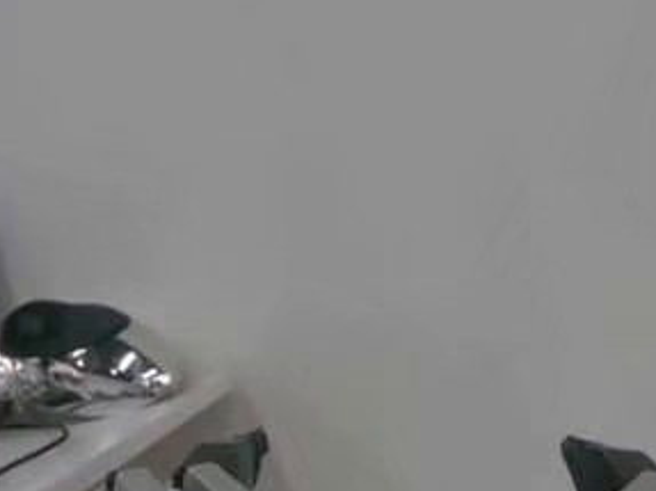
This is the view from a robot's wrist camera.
distance the spot at pixel (355,101) to the spot at pixel (163,197) (cm) = 22
the spot at pixel (378,240) distance from lens (cm) = 70
camera-to-spot at pixel (177,208) distance (cm) = 76
Euclidean the spot at pixel (177,208)–the spot at pixel (378,240) (cm) = 21
direct distance the spot at pixel (241,46)–the spot at pixel (540,416) (cm) = 45
the spot at pixel (355,101) distance from lens (cm) = 70
the spot at pixel (442,279) depth from viewpoint (cm) = 69
